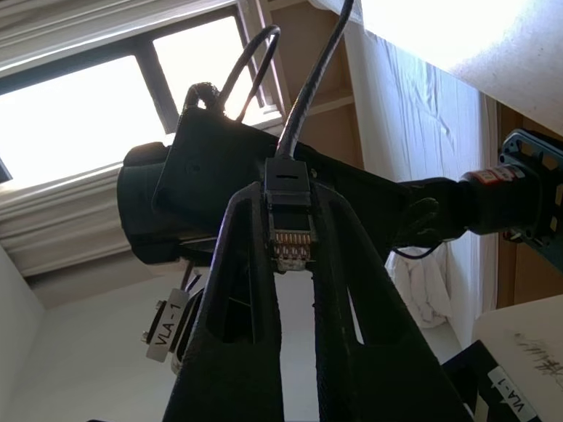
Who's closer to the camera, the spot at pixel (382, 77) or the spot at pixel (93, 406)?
the spot at pixel (382, 77)
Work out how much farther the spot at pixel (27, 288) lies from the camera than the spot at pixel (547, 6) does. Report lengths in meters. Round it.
about 2.5 m
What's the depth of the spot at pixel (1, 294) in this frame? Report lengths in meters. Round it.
about 2.7 m
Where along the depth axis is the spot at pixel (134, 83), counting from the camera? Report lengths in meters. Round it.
about 2.8 m
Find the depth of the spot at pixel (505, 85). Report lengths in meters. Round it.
about 0.6 m
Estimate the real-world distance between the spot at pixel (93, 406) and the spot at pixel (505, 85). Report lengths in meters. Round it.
about 2.5 m
